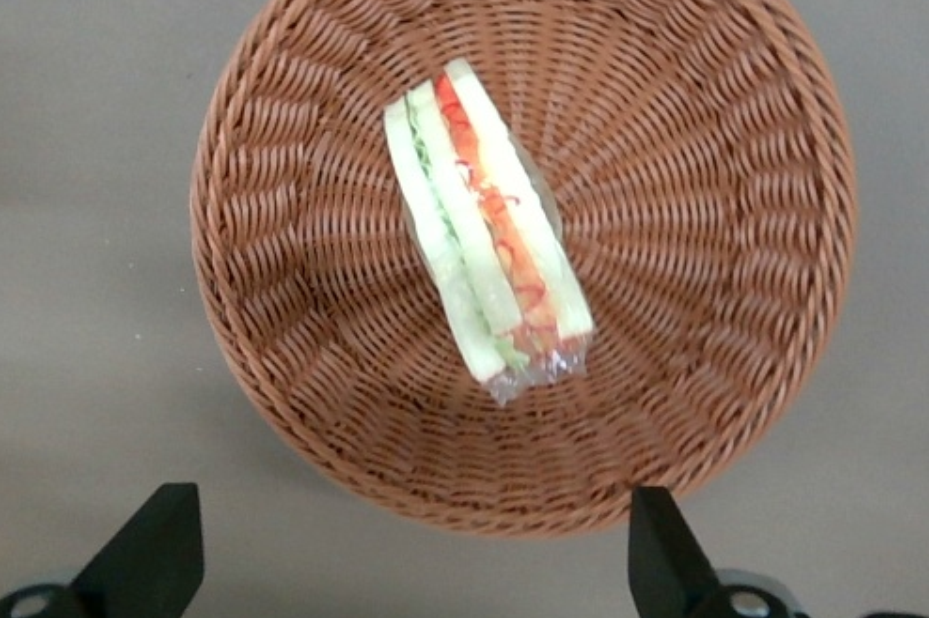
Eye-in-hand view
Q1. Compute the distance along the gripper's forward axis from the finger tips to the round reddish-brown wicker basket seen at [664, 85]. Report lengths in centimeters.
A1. Roughly 20.3 cm.

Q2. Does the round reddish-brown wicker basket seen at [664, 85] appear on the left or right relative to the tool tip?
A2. That's right.

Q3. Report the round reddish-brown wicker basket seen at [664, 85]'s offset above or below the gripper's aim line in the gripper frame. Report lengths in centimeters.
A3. Shift 10.5 cm up.

